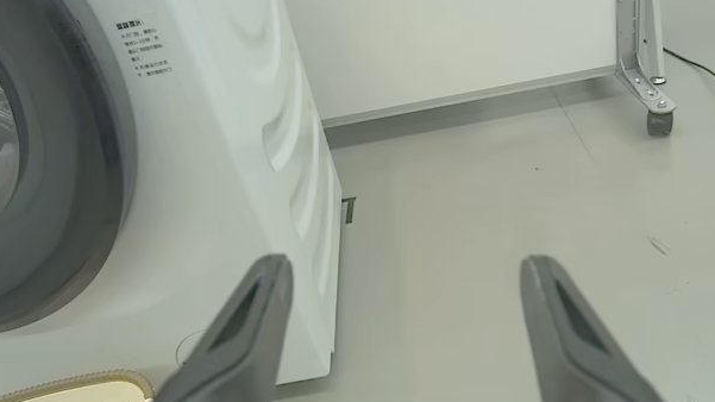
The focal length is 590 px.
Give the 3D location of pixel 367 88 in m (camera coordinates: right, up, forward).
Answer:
(0.019, 0.208, 1.087)

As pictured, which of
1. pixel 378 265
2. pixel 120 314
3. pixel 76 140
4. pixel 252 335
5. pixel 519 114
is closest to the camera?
pixel 252 335

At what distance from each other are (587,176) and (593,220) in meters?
0.12

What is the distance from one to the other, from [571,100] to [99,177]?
929 millimetres

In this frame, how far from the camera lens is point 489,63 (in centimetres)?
105.6

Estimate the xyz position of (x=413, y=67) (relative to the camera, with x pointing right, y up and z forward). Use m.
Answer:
(0.102, 0.243, 1.062)

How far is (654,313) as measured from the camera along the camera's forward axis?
26.23 inches

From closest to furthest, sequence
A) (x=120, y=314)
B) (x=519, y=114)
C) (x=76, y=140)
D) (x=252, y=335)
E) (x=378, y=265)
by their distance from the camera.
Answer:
(x=252, y=335)
(x=76, y=140)
(x=120, y=314)
(x=378, y=265)
(x=519, y=114)

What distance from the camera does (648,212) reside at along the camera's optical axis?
815 millimetres

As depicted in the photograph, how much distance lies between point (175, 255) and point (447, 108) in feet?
2.62

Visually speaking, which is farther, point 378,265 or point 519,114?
point 519,114

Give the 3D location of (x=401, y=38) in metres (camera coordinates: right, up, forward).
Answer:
(0.078, 0.284, 1.028)

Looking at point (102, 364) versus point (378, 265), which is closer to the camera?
point (102, 364)

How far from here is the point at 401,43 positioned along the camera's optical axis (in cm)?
103.3

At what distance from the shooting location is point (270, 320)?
0.312ft

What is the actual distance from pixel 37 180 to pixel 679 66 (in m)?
1.15

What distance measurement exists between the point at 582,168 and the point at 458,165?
20.6 centimetres

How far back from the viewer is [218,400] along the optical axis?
0.256 feet

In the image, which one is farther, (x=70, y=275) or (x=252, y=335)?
(x=70, y=275)

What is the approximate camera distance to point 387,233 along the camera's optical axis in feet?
2.98

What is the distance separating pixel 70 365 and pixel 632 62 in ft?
3.29

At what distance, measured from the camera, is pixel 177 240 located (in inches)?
21.42

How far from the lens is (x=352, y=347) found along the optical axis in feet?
2.38
